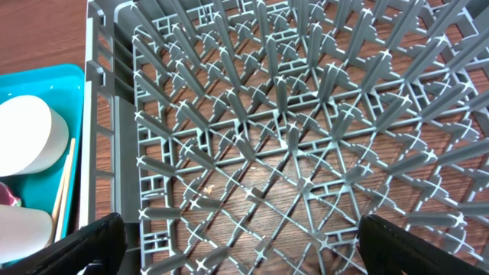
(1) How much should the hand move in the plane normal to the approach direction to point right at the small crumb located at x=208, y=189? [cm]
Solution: 4.5 centimeters to the left; 12.4 centimeters down
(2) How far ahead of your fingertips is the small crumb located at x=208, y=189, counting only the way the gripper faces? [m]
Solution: roughly 0.191 meters
